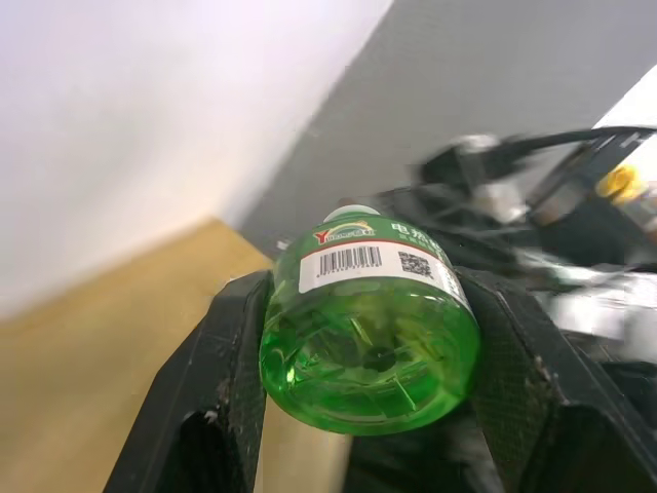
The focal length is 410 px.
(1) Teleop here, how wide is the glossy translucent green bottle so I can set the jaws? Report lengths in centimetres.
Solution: roughly 4.2 centimeters
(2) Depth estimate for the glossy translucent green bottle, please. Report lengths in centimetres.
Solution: roughly 7.7 centimeters
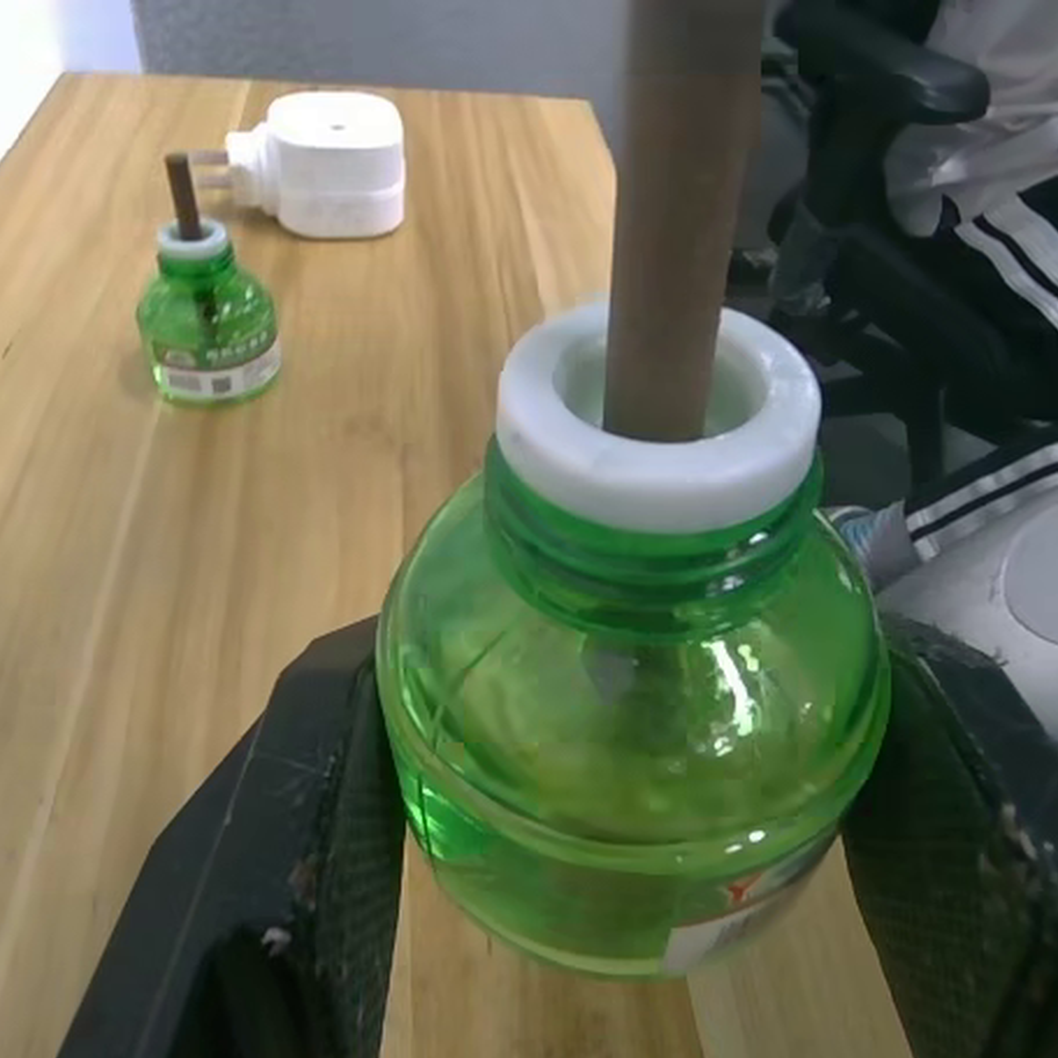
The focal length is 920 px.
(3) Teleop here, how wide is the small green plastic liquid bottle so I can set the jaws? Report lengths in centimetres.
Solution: roughly 4.1 centimeters
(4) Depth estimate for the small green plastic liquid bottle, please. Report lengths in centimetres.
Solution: roughly 6.6 centimeters
